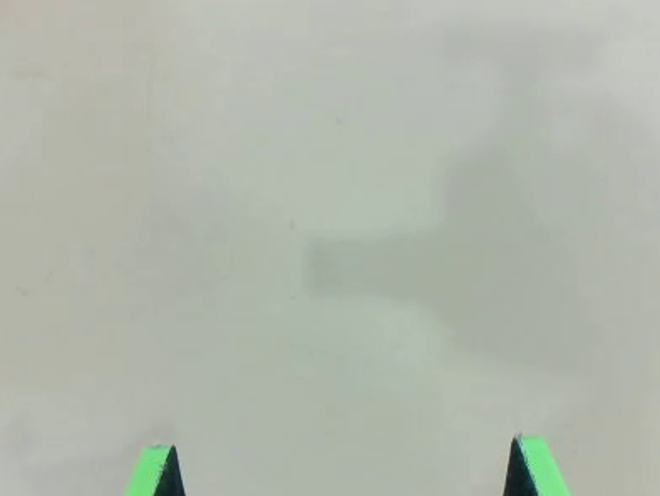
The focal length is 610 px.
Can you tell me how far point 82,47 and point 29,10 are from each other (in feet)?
0.169

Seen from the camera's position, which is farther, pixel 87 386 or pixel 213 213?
pixel 87 386

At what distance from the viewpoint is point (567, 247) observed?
0.305 metres

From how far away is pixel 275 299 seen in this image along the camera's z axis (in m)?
0.330

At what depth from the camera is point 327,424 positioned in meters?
0.335

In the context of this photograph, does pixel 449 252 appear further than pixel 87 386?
No

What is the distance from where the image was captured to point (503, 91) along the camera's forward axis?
0.300 metres

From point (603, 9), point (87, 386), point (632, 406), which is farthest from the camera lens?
point (87, 386)

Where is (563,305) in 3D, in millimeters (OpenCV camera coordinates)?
(126, 30, 309)

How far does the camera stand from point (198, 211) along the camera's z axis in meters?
0.329

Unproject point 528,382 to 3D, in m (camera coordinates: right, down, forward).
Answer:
(0.110, 0.074, 0.317)

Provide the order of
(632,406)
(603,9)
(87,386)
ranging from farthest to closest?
(87,386) → (632,406) → (603,9)

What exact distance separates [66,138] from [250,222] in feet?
0.412

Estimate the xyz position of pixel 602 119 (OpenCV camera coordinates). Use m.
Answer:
(0.143, -0.069, 0.294)

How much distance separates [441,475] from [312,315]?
120 mm

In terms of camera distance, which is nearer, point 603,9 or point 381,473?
point 603,9

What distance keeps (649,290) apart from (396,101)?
172 mm

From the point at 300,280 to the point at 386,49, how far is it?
5.17 inches

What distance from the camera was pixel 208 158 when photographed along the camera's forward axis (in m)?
0.325

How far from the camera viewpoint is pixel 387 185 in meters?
0.314

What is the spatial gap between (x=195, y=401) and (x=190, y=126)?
0.520ft

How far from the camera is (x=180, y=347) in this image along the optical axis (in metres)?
0.341

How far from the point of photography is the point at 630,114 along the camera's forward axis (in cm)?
29.1
